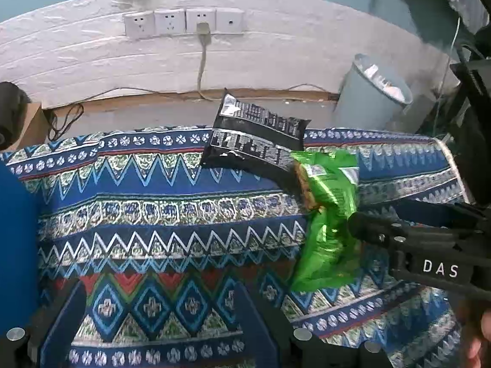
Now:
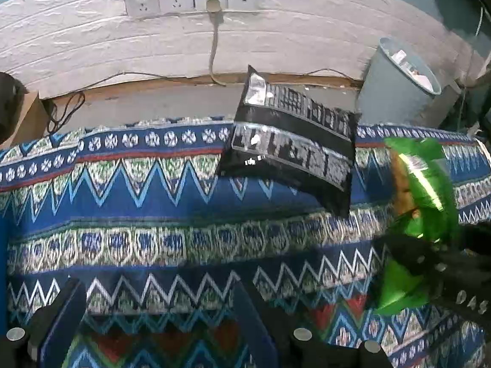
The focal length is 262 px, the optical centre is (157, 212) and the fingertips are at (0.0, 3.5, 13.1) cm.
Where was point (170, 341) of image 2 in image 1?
[169, 279]
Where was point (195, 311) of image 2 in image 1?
[187, 257]
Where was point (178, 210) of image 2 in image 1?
[173, 189]
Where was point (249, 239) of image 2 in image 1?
[224, 209]
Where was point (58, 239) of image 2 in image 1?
[85, 209]
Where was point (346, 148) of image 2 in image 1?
[295, 145]
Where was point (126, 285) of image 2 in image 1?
[137, 238]
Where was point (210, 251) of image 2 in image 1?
[196, 216]
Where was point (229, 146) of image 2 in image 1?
[209, 145]
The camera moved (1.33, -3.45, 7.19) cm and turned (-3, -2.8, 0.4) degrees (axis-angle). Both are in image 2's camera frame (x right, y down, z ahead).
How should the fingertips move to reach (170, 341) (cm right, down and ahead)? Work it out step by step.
In image 1: (169, 279)
Lens distortion: too large to triangulate
Depth ≈ 14.7 cm
Right of the camera ≈ 0.8 cm
Down from the camera ≈ 7.9 cm
Offset = (right, down, depth) − fingertips = (0.8, 7.9, 14.7) − (0.0, 3.5, 13.1) = (0.8, 4.4, 1.6) cm
Between the fingers? no
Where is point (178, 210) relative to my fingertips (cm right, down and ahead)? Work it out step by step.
In image 1: (173, 189)
Lens distortion: small
Without the rotation = (173, 189) rotated by (3, 2.8, -0.4) degrees = (186, 175)
Disparity in y = 175 − 210 = -35 px
Pixels from centre = 175 − 212 = -37 px
Depth = (focal length × move down − pixels from centre × move ahead) / disparity = (262 × (-3.45) − (-37) × 7.19) / (-35) = (-903.9 − (-266.03)) / (-35) = -637.87 / (-35) = 18.2 cm
Right of the camera = (x − centre x) × depth / focal length = (178 − 157) × 18.2 / 262 = 1.5 cm
Down from the camera = (y − centre y) × depth / focal length = (210 − 212) × 18.2 / 262 = -0.1 cm
Offset = (right, down, depth) − fingertips = (1.5, -0.1, 18.2) − (0.0, 3.5, 13.1) = (1.5, -3.6, 5.1) cm
Between the fingers? no
